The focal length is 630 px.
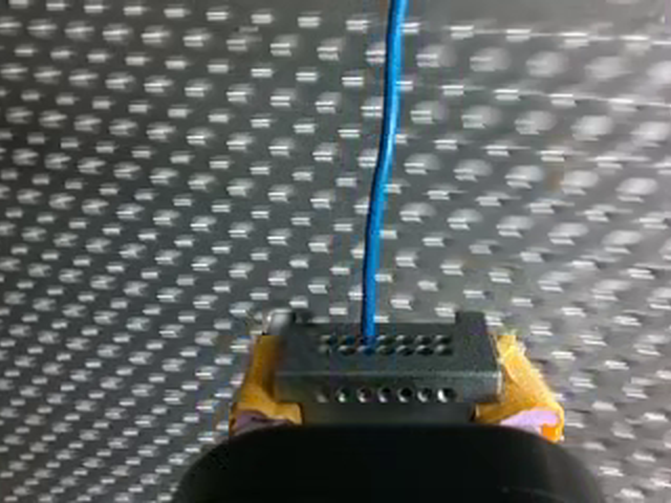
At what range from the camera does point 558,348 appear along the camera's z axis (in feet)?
0.833

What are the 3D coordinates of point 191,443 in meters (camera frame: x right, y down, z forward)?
(-0.078, 0.105, 0.348)

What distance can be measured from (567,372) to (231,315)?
0.157 meters

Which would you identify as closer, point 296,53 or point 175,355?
point 296,53

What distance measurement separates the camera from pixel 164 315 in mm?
324

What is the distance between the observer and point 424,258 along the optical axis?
262mm

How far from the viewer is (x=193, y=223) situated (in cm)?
29.8

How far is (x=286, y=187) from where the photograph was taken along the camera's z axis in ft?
0.901

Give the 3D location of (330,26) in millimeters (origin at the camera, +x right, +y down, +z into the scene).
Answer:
(-2, -86, 245)

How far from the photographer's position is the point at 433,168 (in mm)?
248

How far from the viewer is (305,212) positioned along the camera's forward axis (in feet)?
0.905

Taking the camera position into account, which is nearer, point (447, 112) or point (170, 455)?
point (447, 112)

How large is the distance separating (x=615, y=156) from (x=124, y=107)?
8.19 inches

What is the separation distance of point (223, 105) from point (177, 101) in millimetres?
22

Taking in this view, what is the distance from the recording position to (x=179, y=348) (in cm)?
32.8

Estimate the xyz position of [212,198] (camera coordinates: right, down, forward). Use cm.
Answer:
(-5.5, -2.4, 29.0)

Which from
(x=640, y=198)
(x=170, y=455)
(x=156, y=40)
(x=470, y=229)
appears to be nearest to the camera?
(x=640, y=198)

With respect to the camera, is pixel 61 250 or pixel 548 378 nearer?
pixel 548 378

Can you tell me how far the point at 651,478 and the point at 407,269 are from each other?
136 mm

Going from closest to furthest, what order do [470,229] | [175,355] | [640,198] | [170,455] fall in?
[640,198], [470,229], [175,355], [170,455]

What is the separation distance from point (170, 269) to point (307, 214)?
81mm

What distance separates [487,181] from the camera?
0.241 m

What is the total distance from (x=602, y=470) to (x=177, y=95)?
0.802 ft
